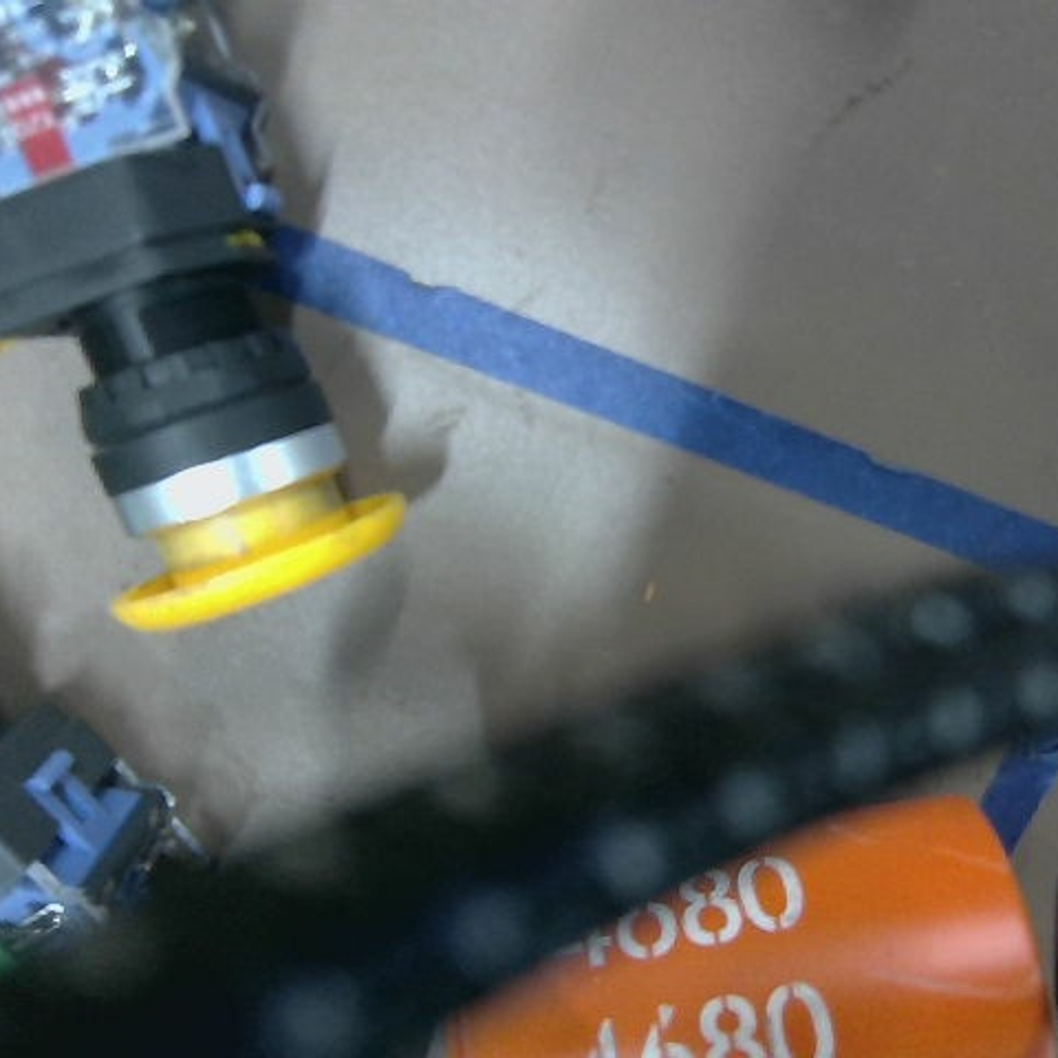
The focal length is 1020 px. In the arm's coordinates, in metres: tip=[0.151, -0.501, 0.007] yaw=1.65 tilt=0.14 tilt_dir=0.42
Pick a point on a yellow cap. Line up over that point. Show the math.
Yellow cap: pixel (281, 541)
Spot straight below the gripper: (735, 899)
Error right in the picture ≈ -0.058 m
Error up in the picture ≈ 0.065 m
Picture right, in the arm's axes = (cos(yaw), sin(yaw)) = (cos(1.65), sin(1.65)) = (-0.079, 0.997)
Picture up, in the arm's axes = (-sin(yaw), cos(yaw)) = (-0.997, -0.079)
Move = error right · picture right + error up · picture up = -0.058 · (-0.079, 0.997) + 0.065 · (-0.997, -0.079) = (-0.060, -0.063) m
Goal = tip + move = (0.151, -0.501) + (-0.060, -0.063) = (0.091, -0.564) m
Length of the move = √((-0.060)² + (-0.063)²) = 0.087 m
Lined up already (within 0.02 m)? 0.087 ≥ 0.02, so no
